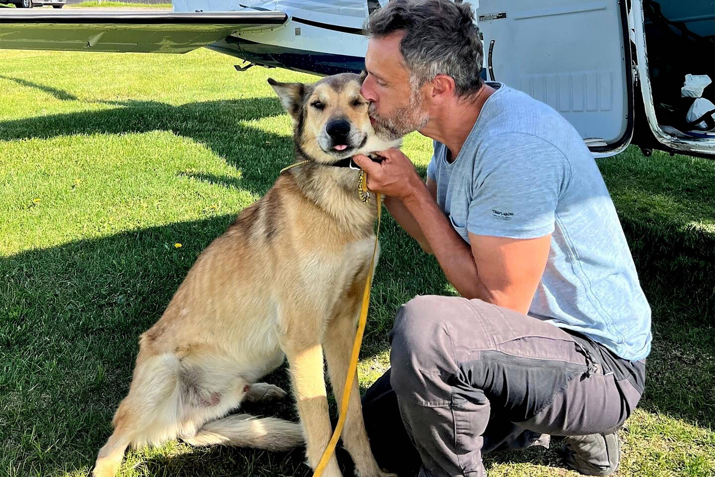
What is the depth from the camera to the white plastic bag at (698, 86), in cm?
461.3
